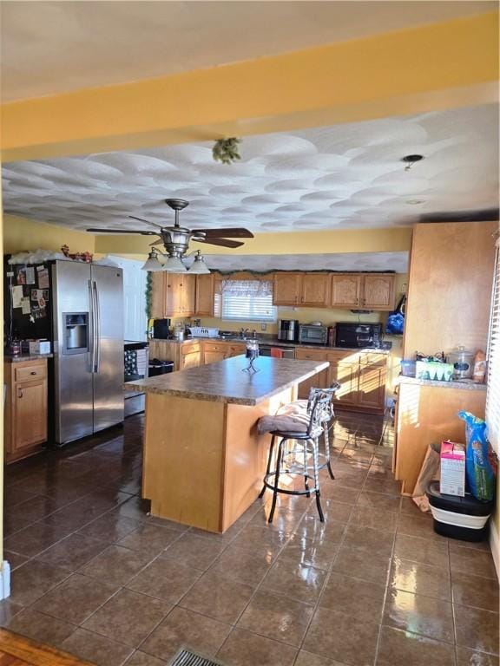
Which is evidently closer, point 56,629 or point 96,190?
point 56,629

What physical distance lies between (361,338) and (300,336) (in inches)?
37.5

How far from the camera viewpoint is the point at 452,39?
47.2 inches

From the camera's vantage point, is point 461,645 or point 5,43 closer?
point 5,43

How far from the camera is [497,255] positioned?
10.3 feet

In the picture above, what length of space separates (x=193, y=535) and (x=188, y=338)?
4.45 m

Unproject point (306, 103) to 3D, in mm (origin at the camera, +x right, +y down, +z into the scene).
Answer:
(174, -704, 1320)

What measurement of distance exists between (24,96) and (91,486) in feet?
8.96

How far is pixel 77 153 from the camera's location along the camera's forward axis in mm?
1823

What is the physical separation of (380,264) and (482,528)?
3.70 meters

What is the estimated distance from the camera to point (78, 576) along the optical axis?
229 cm

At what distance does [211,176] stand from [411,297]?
189cm

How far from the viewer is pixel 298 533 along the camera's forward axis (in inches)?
111

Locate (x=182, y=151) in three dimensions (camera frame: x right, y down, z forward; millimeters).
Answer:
(-350, -947, 2244)

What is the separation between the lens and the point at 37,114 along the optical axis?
177cm

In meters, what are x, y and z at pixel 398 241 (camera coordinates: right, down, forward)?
(1.42, -0.88, 4.12)

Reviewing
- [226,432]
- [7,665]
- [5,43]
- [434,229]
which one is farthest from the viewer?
[434,229]

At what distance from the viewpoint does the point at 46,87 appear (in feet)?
5.49

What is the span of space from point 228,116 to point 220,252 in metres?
3.50

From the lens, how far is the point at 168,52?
4.58 feet

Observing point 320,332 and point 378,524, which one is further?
point 320,332

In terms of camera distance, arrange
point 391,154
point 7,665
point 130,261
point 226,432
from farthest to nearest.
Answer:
1. point 130,261
2. point 226,432
3. point 391,154
4. point 7,665

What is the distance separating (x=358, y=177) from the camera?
2.62m
